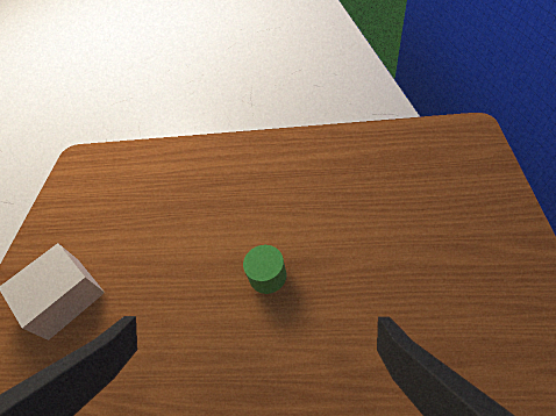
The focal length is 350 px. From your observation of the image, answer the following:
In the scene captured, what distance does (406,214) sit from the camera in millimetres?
284

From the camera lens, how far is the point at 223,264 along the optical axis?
279mm

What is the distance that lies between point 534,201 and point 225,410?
0.274 metres

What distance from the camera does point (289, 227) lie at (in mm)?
292

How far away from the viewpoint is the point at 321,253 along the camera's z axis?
273 millimetres

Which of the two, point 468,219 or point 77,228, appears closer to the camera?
point 468,219

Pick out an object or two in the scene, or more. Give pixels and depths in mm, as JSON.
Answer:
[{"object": "block", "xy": [50, 292], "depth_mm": 252}, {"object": "cylinder", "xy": [265, 269], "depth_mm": 247}]

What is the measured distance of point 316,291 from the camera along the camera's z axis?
0.255 m

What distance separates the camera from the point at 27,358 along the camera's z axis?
0.253m

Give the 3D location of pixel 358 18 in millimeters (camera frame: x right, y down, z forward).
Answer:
(513, -1205, 2257)

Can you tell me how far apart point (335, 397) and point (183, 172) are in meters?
0.238

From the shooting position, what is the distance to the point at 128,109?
42.3cm

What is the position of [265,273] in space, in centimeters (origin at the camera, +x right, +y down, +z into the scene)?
(-0.8, 4.6, 24.5)

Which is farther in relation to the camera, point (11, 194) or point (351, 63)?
point (351, 63)

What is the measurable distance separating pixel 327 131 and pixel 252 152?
0.254ft

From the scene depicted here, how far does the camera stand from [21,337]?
26.4 centimetres

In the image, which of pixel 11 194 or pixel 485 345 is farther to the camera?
pixel 11 194

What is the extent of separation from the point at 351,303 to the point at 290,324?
0.149 feet
